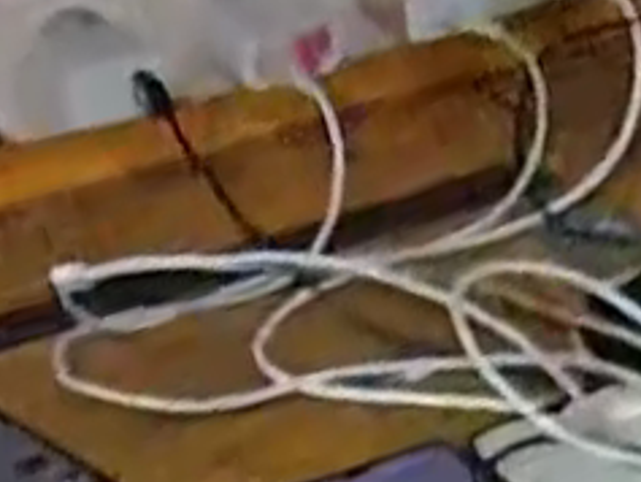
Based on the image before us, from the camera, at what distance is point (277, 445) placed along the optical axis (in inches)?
23.23

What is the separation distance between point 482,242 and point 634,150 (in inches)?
4.17

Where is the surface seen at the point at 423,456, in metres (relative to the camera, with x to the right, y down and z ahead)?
(0.034, 0.072, 0.564)

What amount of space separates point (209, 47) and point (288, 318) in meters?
0.167

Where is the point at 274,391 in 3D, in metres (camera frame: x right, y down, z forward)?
(-0.018, 0.057, 0.632)

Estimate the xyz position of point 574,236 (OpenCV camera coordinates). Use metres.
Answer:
(0.109, -0.002, 0.720)

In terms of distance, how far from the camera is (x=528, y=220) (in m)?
0.732

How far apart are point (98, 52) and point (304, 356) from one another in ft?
0.610

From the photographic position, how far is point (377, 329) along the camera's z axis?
0.655 m

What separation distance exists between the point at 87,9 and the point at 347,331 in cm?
20.0

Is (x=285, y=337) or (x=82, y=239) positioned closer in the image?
(x=285, y=337)

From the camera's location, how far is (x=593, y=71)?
30.39 inches

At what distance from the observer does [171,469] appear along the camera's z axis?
1.914 ft

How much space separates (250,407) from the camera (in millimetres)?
624

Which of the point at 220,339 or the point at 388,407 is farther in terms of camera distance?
the point at 220,339

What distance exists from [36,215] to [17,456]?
0.220 metres

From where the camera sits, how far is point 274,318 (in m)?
0.657

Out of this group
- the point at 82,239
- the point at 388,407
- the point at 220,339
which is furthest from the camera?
the point at 82,239

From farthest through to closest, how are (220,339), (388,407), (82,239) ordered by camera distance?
(82,239) > (220,339) > (388,407)

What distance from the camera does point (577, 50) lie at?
77.2 centimetres

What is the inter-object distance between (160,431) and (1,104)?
203 millimetres

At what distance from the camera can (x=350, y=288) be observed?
0.663m

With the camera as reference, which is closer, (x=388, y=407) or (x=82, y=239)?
(x=388, y=407)
